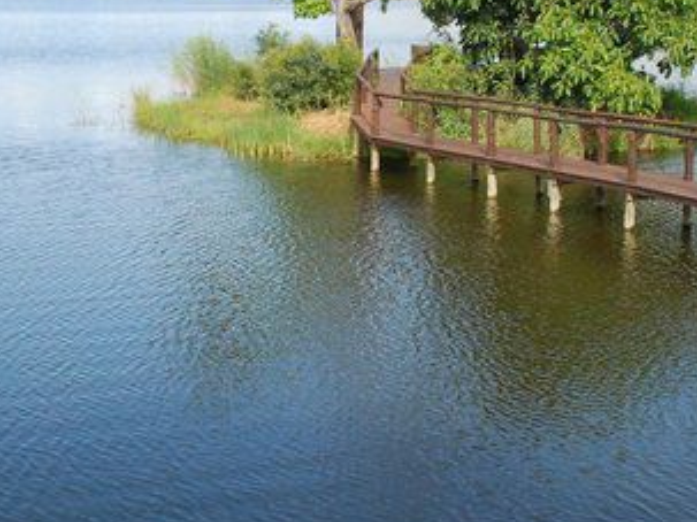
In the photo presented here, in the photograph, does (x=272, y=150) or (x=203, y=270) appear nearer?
(x=203, y=270)

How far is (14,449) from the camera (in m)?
12.4

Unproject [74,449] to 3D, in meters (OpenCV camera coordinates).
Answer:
(-2.54, 1.74, 12.37)

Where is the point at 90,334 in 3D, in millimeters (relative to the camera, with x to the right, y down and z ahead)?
(-3143, 879, 16111)

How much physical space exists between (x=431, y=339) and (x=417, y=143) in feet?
38.5

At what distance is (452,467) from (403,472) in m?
0.44

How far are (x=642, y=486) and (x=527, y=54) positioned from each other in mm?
18045

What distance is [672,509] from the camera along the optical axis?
1082cm

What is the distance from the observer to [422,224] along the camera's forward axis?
895 inches

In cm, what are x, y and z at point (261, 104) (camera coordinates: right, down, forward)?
(-232, -418, 3440)

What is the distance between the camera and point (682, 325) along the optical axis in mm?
16270

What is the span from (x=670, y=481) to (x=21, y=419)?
6.30 meters

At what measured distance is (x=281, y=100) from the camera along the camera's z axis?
33132 millimetres

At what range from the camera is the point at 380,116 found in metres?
29.1

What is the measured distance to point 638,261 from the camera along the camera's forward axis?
65.4 feet

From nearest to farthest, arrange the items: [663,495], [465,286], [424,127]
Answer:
[663,495] < [465,286] < [424,127]

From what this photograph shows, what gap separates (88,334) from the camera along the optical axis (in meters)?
16.1

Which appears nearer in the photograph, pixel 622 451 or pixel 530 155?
pixel 622 451

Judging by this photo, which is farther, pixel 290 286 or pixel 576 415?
pixel 290 286

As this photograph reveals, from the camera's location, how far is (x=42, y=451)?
12.3 metres

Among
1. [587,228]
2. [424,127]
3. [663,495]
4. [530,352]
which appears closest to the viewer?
[663,495]

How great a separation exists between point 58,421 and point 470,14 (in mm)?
18809

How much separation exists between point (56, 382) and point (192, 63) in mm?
25425
